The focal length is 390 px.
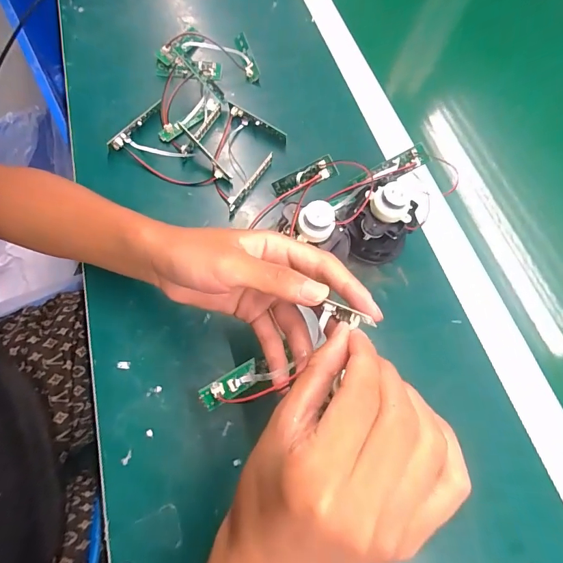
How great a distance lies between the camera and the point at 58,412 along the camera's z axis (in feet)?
1.570

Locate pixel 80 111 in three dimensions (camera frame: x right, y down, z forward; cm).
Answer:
(-25.2, -21.3, 44.2)

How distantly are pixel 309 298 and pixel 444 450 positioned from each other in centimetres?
9.6

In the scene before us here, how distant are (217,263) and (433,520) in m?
0.164

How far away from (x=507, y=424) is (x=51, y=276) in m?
1.090

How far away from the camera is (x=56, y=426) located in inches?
18.66

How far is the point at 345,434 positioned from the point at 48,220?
11.91 inches

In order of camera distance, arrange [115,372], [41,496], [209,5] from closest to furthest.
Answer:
[115,372]
[41,496]
[209,5]

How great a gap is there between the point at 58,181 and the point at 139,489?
27.2cm

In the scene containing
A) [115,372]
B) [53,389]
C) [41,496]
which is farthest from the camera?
[53,389]

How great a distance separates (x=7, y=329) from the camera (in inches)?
19.80

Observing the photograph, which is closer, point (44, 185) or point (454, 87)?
point (44, 185)

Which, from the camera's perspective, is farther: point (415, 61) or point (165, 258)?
point (415, 61)

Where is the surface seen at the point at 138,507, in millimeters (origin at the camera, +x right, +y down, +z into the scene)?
(-111, 169, 323)

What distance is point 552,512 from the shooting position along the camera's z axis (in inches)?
14.05

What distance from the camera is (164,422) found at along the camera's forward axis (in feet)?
1.120

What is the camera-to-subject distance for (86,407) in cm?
50.4

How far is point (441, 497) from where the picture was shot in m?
0.198

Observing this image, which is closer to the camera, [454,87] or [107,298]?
[107,298]

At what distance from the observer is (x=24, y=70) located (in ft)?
4.181

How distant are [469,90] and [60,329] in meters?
1.250

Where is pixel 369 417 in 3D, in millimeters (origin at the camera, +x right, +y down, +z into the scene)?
(39, 59, 192)

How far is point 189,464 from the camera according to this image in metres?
0.336
